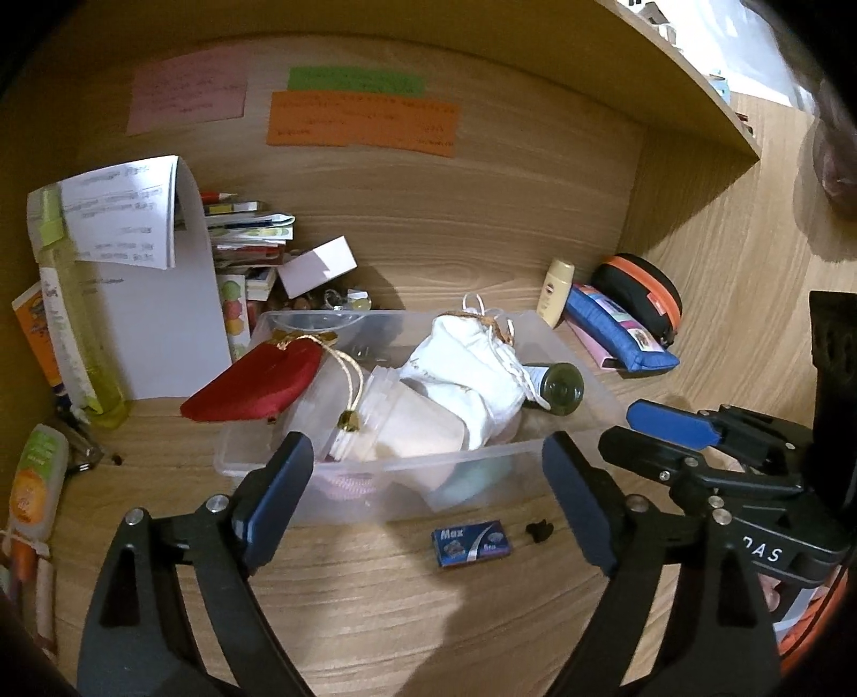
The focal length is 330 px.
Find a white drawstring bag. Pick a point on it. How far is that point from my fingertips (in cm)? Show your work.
Where the fingertips would meet: pixel (427, 431), depth ≈ 13.1 cm
White drawstring bag: pixel (465, 366), depth ≈ 20.7 cm
Forward = object depth - fingertip depth = 20.7 - 13.1 = 7.6 cm
Right of the fingertips ≈ 2.4 cm
Down from the fingertips ≈ -2.2 cm
Distance = √(forward² + right² + down²) = √(7.6² + 2.4² + (-2.2)²) = 8.3 cm
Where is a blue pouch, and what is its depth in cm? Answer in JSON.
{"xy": [590, 308], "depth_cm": 40.9}
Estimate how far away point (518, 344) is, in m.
0.337
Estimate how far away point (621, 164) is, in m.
0.392
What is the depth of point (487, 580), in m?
0.166
